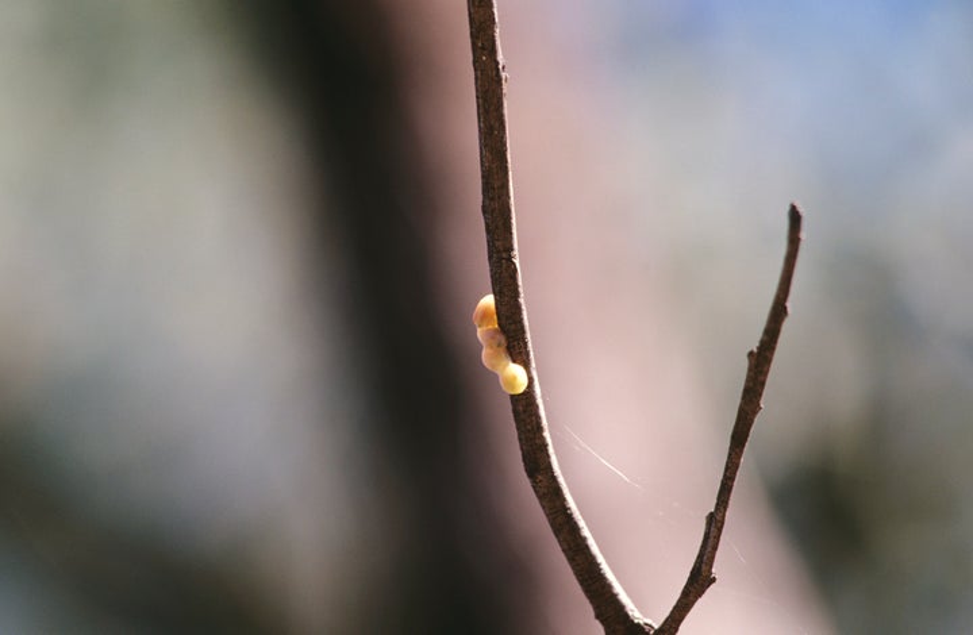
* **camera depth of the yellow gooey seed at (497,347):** 16.4 centimeters.
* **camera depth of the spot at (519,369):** 16.0 centimeters.
